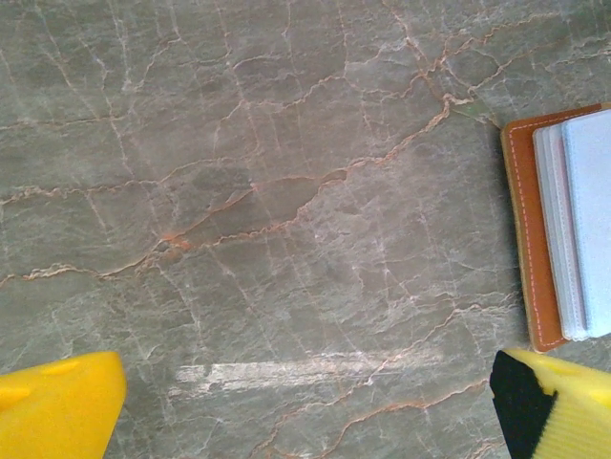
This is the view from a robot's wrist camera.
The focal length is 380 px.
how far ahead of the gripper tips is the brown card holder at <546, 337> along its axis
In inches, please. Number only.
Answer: 2.5
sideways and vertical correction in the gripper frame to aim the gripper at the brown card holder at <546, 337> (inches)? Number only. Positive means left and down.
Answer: -4.3, 1.7
